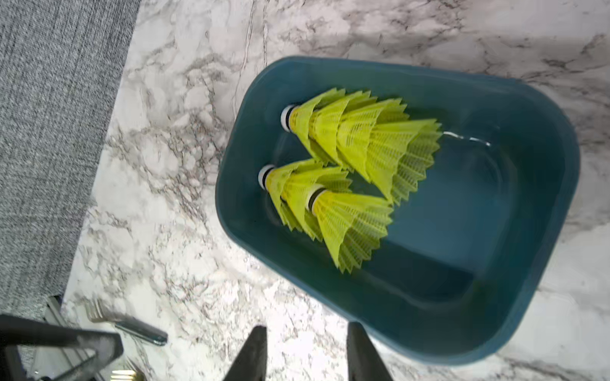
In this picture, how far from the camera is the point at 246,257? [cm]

Depth: 30.8 centimetres.

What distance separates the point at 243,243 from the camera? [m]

The depth is 0.226 metres.

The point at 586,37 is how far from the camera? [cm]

That's 18.4 centimetres.

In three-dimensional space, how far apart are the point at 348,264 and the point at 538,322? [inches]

approx 5.2 inches

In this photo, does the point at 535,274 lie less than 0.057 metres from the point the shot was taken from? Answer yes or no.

no

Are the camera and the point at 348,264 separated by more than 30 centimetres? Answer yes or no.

no

